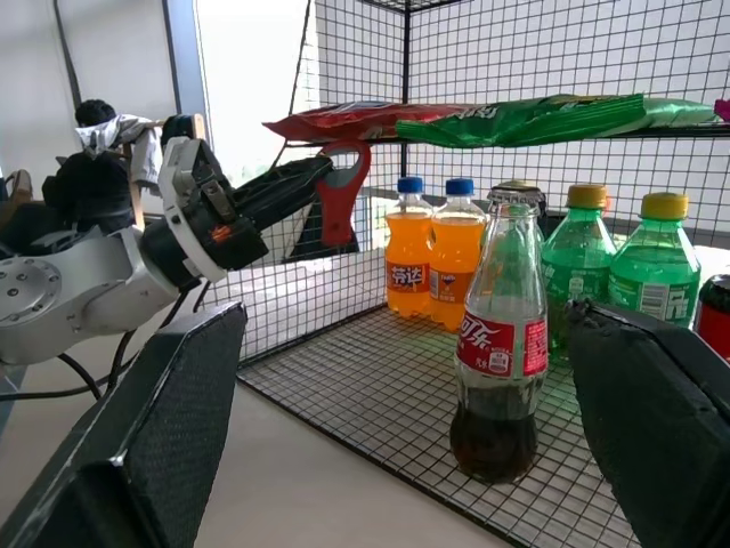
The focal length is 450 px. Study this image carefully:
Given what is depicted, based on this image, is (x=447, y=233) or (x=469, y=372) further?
(x=447, y=233)

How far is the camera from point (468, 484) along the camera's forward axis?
286 millimetres

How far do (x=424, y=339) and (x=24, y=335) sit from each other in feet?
1.114

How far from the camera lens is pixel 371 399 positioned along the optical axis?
37.4 centimetres

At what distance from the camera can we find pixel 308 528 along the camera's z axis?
0.257 m

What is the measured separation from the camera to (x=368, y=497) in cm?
27.9

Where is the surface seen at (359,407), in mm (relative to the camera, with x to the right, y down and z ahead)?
(-1, 109, 364)

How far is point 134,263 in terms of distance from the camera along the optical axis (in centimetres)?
28.8

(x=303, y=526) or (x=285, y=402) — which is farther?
(x=285, y=402)

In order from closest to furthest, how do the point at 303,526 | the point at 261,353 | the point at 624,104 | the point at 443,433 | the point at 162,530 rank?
the point at 162,530 → the point at 624,104 → the point at 303,526 → the point at 443,433 → the point at 261,353

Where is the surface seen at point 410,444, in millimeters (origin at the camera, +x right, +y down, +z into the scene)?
(35, 123, 322)

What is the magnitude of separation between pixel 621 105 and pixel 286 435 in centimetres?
29.5

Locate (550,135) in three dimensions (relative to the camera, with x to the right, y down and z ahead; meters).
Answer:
(0.101, -0.073, 0.241)

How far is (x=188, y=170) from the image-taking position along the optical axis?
30.2 centimetres

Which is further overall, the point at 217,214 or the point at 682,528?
the point at 217,214

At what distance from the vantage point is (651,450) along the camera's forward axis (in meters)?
0.069

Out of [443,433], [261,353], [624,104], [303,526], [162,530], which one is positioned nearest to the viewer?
[162,530]

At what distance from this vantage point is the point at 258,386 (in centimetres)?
39.3

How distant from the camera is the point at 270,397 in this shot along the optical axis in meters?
0.377

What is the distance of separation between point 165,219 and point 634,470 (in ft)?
1.005

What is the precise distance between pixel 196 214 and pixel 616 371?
0.268 m

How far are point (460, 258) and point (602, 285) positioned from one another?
13.5cm

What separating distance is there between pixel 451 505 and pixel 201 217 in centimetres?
23.7
